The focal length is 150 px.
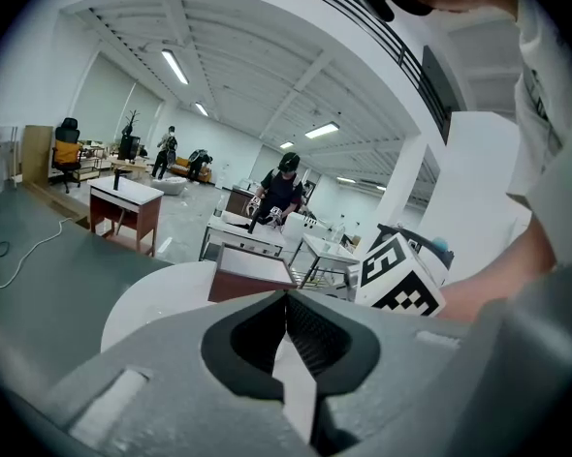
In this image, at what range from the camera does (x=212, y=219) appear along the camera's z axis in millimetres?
1151

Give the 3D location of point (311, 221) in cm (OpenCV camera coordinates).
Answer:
(76.3, -21.4, 430.3)

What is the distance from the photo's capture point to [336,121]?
2483 millimetres

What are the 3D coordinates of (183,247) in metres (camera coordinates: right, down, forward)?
(-1.426, 0.281, 1.814)

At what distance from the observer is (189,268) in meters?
0.370

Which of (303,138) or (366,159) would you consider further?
(303,138)

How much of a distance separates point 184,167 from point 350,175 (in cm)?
604.5

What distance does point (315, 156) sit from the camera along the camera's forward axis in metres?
4.705

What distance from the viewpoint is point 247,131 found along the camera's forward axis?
4.194m

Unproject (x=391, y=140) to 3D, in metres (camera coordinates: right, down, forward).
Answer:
(2.054, -1.682, 2.189)

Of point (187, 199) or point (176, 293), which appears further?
point (187, 199)

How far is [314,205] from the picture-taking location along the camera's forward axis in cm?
482.6

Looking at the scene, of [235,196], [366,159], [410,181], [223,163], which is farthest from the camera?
[223,163]

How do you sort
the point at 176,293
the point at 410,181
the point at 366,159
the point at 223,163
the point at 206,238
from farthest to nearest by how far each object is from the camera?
the point at 223,163
the point at 366,159
the point at 410,181
the point at 206,238
the point at 176,293

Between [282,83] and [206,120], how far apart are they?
361.0 centimetres

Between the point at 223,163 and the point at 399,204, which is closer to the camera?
the point at 399,204

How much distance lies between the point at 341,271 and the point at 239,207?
2.560 meters

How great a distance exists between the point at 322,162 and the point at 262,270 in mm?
5131

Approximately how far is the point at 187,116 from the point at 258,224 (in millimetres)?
5384

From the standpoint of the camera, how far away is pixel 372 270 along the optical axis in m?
0.139

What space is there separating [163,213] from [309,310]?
316.3 centimetres

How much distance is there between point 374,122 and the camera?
1956mm

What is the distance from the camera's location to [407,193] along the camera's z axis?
1.527 m
